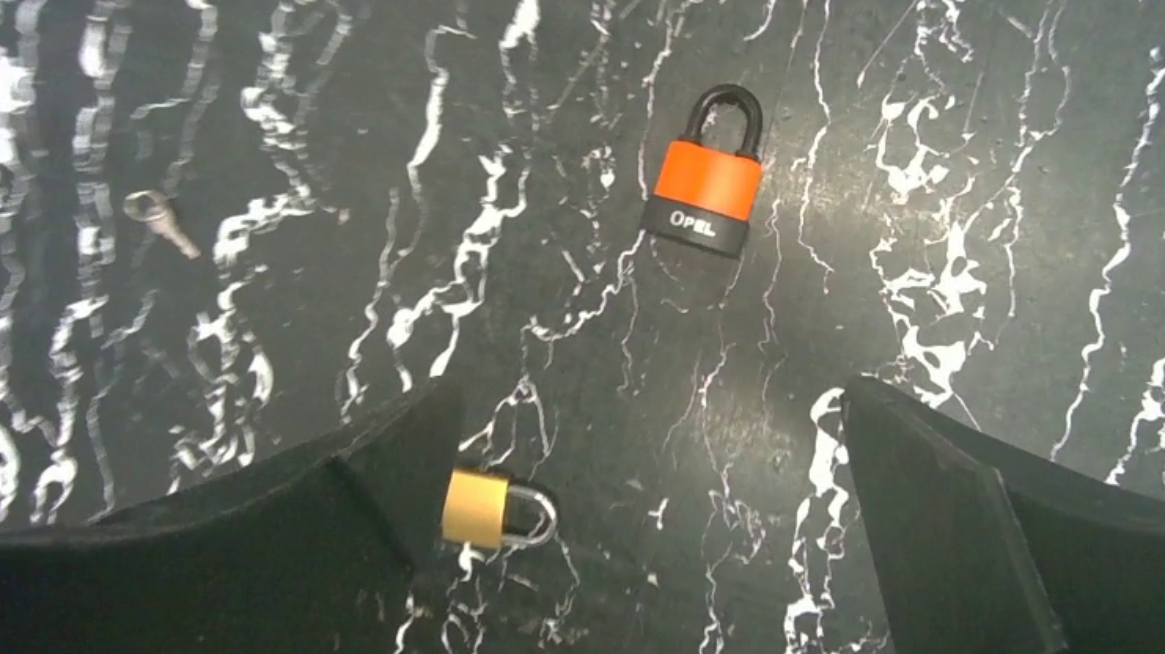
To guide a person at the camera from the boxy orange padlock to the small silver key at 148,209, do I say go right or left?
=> left
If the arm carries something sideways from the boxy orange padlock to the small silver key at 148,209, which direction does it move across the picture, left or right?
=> left
